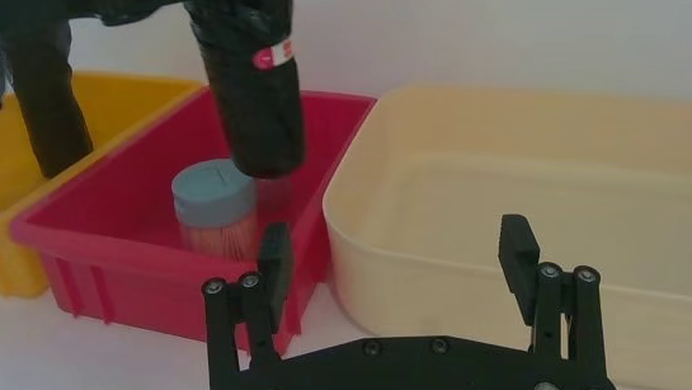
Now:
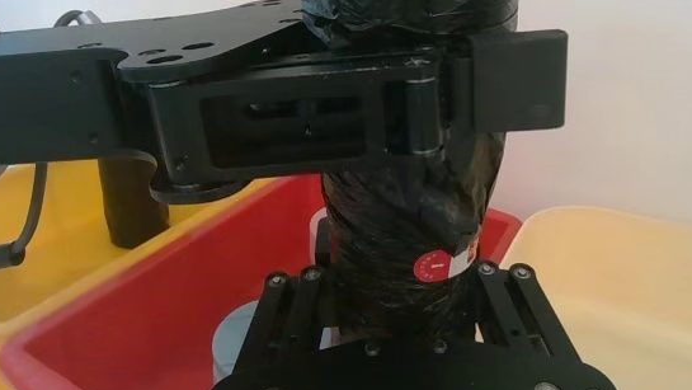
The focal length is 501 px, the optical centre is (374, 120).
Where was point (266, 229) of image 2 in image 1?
[182, 139]
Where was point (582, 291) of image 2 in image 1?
[426, 143]
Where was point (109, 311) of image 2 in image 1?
[76, 201]
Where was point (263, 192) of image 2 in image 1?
[175, 110]
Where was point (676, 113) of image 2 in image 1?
[473, 7]
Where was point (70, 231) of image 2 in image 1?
[0, 175]
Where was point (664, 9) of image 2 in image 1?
out of view
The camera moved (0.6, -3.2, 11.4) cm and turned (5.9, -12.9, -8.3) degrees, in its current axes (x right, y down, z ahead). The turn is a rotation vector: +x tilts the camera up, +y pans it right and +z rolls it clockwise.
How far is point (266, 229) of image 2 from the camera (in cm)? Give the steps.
In image 1: (182, 139)
Lens distortion: small
With the camera's turn undone = (182, 139) rotated by (-5.9, 12.9, 8.3) degrees = (298, 170)
Disparity in y = 170 - 229 = -59 px
Pixels from centre = 170 - 120 = 50 px
Depth = (focal length * move down - pixels from centre * move ahead) / disparity = (501 * (-3.2) - 50 * 11.4) / (-59) = (-1603.2 - 570) / (-59) = -2173.2 / (-59) = 36.8 cm
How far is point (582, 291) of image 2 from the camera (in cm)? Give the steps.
In image 1: (426, 143)
Lens distortion: small
With the camera's turn undone = (426, 143) rotated by (-5.9, 12.9, 8.3) degrees = (538, 214)
Disparity in y = 214 - 291 = -77 px
Pixels from centre = 214 - 120 = 94 px
Depth = (focal length * move down - pixels from centre * move ahead) / disparity = (501 * (-3.2) - 94 * 11.4) / (-77) = (-1603.2 - 1071.6) / (-77) = -2674.8 / (-77) = 34.7 cm
